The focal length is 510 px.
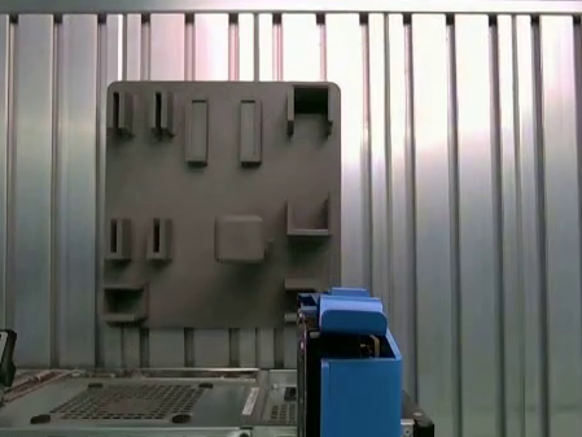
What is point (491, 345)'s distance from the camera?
0.45 metres

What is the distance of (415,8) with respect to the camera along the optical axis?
0.48 metres

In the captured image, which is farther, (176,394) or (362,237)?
(362,237)

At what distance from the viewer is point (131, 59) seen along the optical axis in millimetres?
476

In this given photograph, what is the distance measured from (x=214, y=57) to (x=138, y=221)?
0.16m

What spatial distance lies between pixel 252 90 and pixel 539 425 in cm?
39.7

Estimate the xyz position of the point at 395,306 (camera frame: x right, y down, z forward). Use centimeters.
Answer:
(9.4, 7.9, 45.3)

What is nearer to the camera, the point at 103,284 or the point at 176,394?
the point at 176,394

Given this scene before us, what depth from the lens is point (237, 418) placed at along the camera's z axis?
0.969 ft

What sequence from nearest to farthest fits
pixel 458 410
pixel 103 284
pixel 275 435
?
pixel 275 435 → pixel 103 284 → pixel 458 410

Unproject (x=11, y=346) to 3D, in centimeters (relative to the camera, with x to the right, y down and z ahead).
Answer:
(-18.0, 8.2, 32.7)

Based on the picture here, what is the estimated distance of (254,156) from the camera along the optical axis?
449 mm

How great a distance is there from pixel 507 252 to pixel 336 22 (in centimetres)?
26.1

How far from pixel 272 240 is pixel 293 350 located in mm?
100

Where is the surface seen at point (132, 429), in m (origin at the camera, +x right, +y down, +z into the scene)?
(-0.087, 0.116, 0.276)

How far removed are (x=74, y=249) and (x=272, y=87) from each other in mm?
227

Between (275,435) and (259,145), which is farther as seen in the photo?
(259,145)

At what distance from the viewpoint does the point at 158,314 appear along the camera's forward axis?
0.45 metres

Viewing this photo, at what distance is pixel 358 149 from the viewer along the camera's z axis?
0.47m

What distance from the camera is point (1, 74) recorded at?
0.47 metres

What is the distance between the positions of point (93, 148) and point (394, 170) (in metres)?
0.27

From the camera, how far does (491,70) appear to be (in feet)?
1.56

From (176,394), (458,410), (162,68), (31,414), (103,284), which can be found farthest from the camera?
(162,68)
